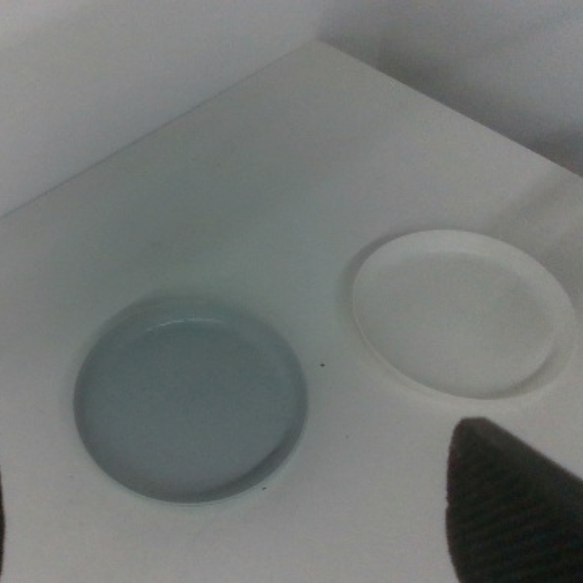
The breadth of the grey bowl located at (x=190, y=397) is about 18.7 cm.
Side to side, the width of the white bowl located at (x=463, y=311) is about 18.3 cm.
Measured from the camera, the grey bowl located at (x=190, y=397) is 59.5 cm away.
